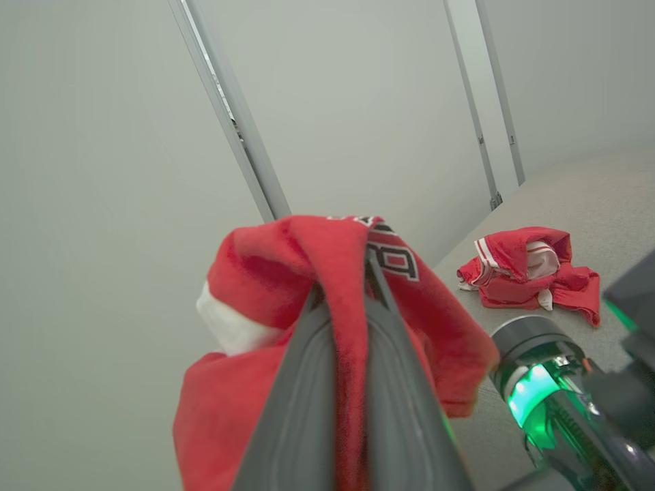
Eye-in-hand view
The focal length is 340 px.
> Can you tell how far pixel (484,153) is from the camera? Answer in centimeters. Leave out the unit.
137.2
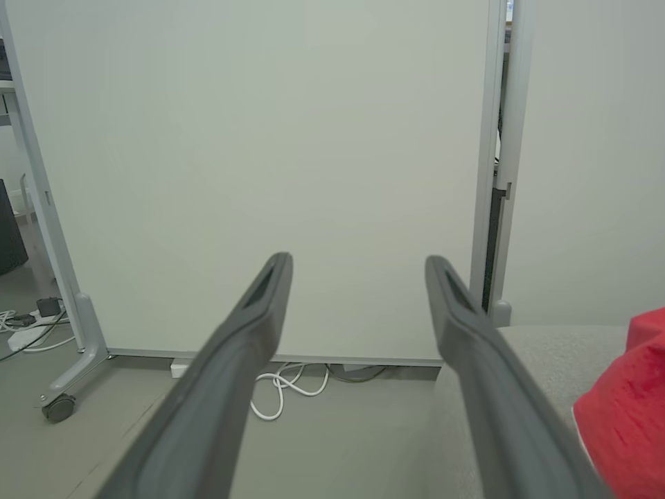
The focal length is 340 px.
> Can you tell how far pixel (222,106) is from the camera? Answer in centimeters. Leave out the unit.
68.4
